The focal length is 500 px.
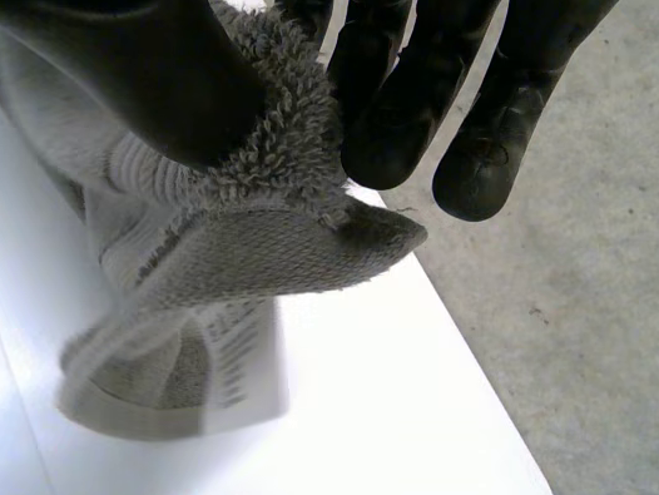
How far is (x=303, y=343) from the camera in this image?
46.8cm

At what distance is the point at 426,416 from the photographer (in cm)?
54.5

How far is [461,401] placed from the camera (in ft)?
2.00

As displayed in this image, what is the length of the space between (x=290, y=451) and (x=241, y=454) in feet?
0.15

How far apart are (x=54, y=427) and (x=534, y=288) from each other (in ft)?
1.81

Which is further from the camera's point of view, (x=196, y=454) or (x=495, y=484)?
(x=495, y=484)

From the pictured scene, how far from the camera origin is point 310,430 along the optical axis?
421 millimetres

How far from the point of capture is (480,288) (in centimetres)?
68.1

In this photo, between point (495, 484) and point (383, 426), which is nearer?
point (383, 426)

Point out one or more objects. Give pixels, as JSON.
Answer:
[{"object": "towel", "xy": [256, 229]}]

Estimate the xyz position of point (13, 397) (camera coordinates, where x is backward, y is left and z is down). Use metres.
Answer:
(-0.281, 0.182, 0.087)

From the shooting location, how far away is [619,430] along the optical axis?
60.8 centimetres

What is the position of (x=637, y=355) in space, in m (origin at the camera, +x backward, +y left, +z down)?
(-0.586, -0.357, 0.125)

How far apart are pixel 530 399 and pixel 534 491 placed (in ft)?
0.36

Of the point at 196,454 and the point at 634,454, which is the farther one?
the point at 634,454

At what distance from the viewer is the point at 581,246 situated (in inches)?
23.67

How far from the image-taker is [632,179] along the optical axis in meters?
0.56

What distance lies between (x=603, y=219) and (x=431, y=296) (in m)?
0.23
